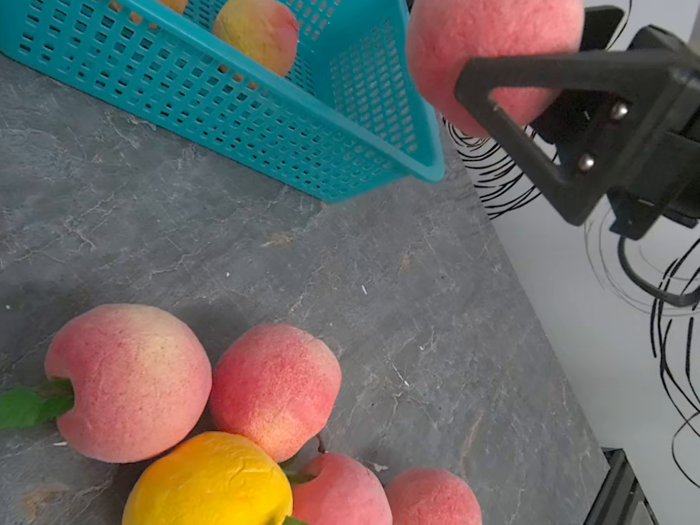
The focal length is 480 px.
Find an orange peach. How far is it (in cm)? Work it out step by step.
Position in the image: (256, 24)
Edges: (224, 4), (296, 50)
Size in the image = sqrt((296 - 224)^2 + (50 - 4)^2) = 85 px
Real size: about 6.6 cm
Depth = focal length * real size / size in the image = 480 * 6.6 / 85 = 37.3 cm
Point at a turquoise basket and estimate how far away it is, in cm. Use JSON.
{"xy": [337, 128], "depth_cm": 33.3}
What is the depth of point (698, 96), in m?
0.175
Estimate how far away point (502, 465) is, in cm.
49.4
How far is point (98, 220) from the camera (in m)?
0.301
